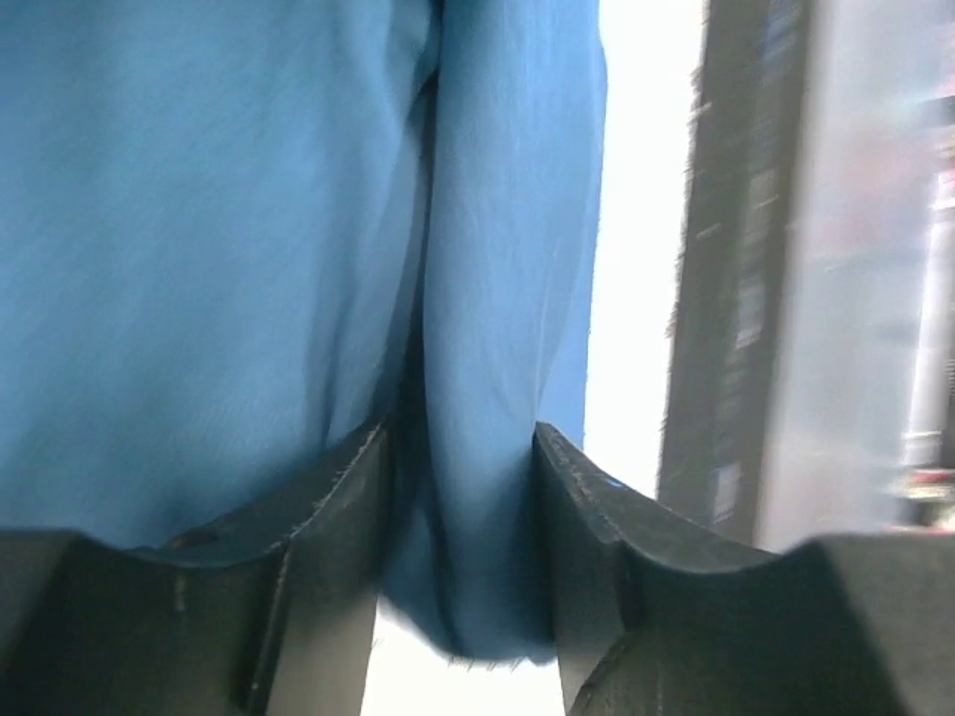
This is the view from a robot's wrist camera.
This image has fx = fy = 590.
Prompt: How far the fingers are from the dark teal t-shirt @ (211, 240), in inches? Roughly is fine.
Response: 3 in

